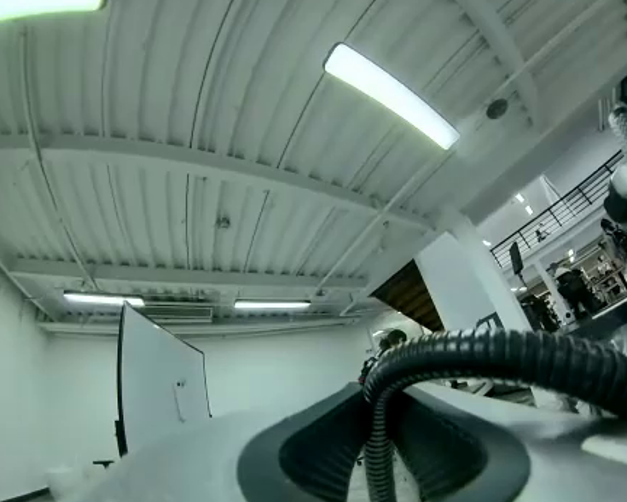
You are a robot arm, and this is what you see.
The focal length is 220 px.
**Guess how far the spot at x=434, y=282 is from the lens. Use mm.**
2849 mm.

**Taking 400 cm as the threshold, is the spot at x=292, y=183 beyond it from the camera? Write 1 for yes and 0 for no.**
0

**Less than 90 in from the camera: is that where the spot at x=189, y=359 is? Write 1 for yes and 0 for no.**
1

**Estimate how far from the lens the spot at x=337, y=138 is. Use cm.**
Maybe 180.1 cm.

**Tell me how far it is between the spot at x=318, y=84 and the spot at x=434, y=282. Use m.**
The distance is about 2.805 m.

